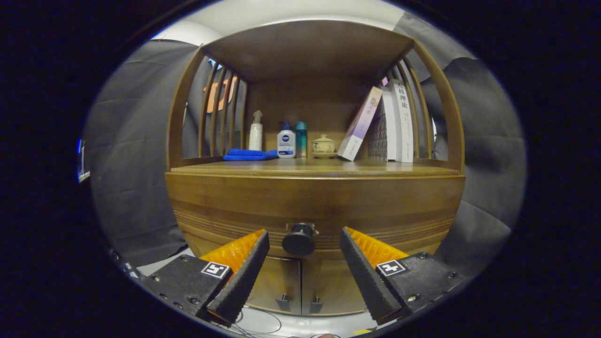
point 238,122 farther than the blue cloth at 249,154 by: 10 centimetres.
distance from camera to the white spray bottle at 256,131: 48 centimetres.
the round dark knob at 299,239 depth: 13 centimetres.
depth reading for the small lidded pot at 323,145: 43 centimetres.
